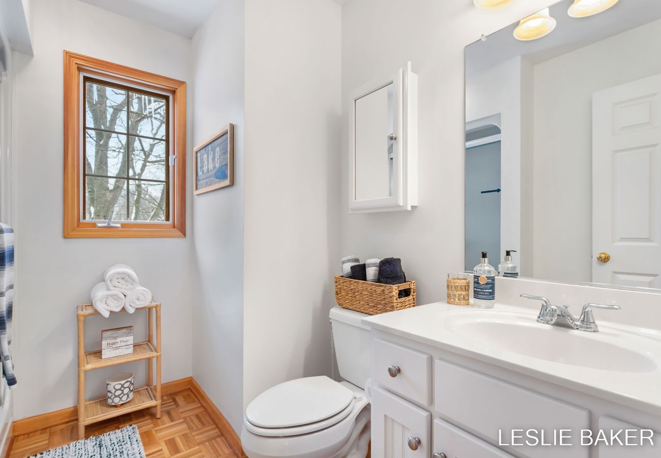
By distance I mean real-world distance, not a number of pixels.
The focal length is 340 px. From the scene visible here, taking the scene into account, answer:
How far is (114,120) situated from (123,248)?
83 centimetres

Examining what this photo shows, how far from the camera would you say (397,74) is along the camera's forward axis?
1.49 metres

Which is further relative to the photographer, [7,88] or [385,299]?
[7,88]

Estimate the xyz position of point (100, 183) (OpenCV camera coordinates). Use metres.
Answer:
(-1.45, -0.29, 2.13)

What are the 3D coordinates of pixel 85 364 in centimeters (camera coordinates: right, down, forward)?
(-131, 72, 181)

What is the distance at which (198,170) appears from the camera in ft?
7.13

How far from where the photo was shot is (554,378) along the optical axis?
622mm

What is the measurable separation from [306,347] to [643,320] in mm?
1387

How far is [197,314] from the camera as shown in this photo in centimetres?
223

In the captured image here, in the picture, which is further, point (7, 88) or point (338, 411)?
point (7, 88)

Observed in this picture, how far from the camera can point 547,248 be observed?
3.74 ft

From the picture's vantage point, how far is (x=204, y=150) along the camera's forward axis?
6.80 feet

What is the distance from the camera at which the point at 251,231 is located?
5.42 feet

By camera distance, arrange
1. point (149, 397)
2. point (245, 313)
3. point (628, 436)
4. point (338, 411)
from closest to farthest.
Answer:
point (628, 436) → point (338, 411) → point (245, 313) → point (149, 397)

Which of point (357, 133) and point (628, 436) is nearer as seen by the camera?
point (628, 436)

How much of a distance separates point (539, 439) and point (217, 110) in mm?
1963

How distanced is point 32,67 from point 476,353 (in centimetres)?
251

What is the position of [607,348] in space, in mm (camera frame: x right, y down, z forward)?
(686, 295, 838)

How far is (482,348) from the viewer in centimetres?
77

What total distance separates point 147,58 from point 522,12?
2.14 m

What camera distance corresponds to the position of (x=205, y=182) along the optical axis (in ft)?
6.77

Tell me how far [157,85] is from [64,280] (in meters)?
1.34

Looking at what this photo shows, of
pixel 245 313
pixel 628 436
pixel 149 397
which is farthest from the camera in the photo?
pixel 149 397
